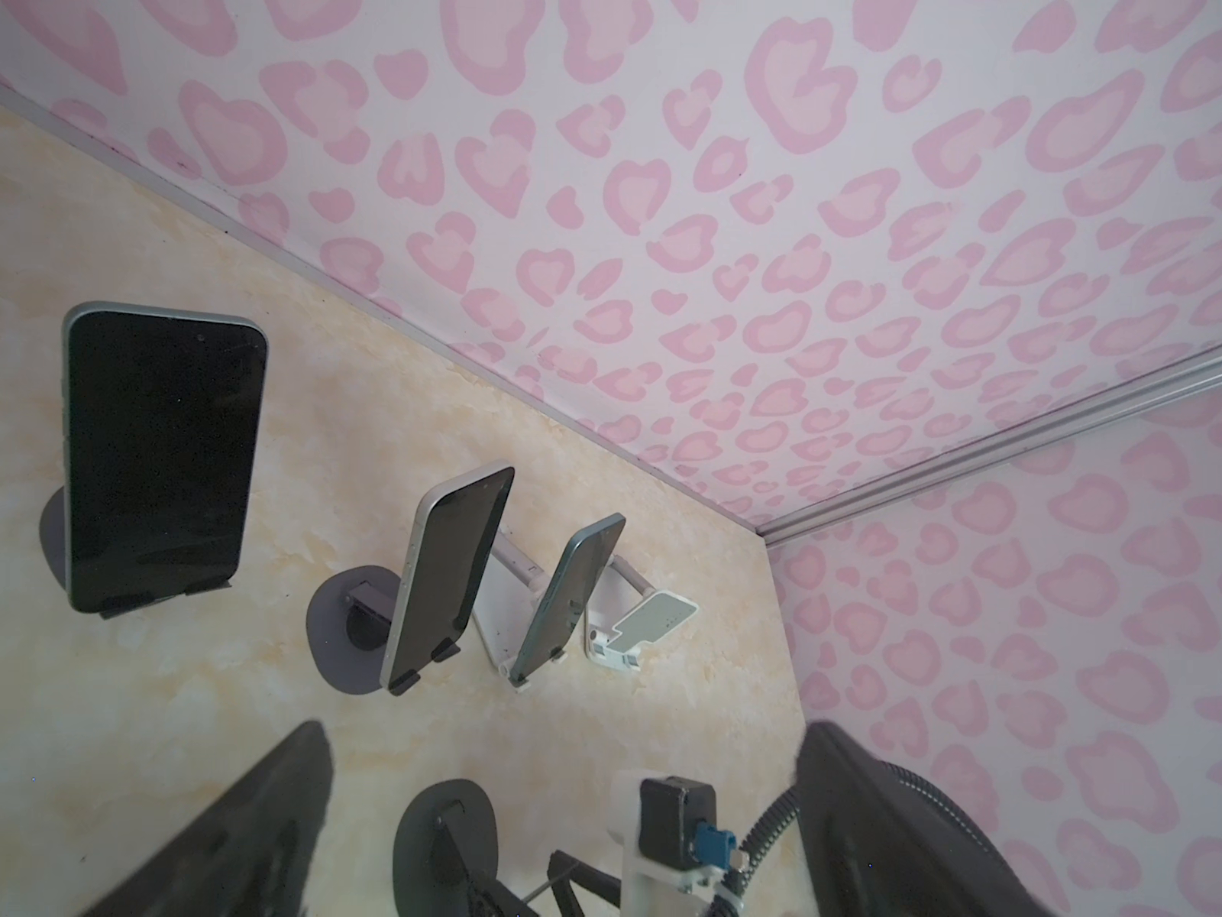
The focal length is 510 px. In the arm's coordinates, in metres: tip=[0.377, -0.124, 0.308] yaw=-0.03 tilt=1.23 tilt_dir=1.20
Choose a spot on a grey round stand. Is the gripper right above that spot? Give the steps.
Grey round stand: pixel (426, 870)
Where the gripper would land: (177, 816)
Offset right in the image ≈ 0.153 m
Offset up in the image ≈ -0.023 m
Image right, in the arm's axes = (cos(yaw), sin(yaw)) = (cos(-0.03), sin(-0.03)) = (1.000, -0.030)
Image up, in the arm's axes = (-sin(yaw), cos(yaw)) = (0.030, 1.000)
Move = offset right * image right + offset up * image up = 0.153 * (1.000, -0.030) + (-0.023) * (0.030, 1.000) = (0.152, -0.028) m
Goal = tip + move = (0.377, -0.124) + (0.152, -0.028) = (0.529, -0.152) m
Length of the move = sqrt(0.152^2 + (-0.028)^2) = 0.155 m
Lined up (within 0.02 m)? 0.155 >= 0.02, so no
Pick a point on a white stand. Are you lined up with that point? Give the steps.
White stand: pixel (615, 638)
Where the gripper would land: (177, 816)
Offset right in the image ≈ 0.318 m
Offset up in the image ≈ 0.149 m
Image right, in the arm's axes = (cos(yaw), sin(yaw)) = (cos(-0.03), sin(-0.03)) = (1.000, -0.030)
Image up, in the arm's axes = (-sin(yaw), cos(yaw)) = (0.030, 1.000)
Move = offset right * image right + offset up * image up = 0.318 * (1.000, -0.030) + 0.149 * (0.030, 1.000) = (0.322, 0.139) m
Goal = tip + move = (0.377, -0.124) + (0.322, 0.139) = (0.699, 0.015) m
Length of the move = sqrt(0.322^2 + 0.139^2) = 0.351 m
Lined up (within 0.02 m)? 0.351 >= 0.02, so no
